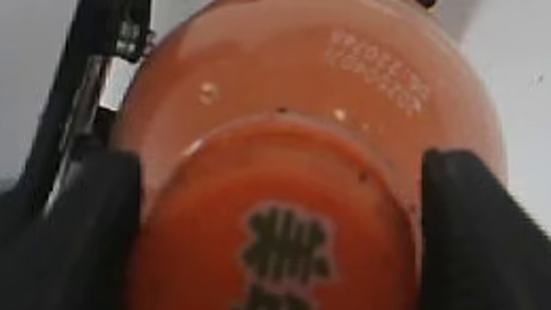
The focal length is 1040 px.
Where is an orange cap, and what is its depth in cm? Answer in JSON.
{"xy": [274, 262], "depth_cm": 10.0}
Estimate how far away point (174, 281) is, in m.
0.102
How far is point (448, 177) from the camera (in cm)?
10.9
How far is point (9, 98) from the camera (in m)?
0.150
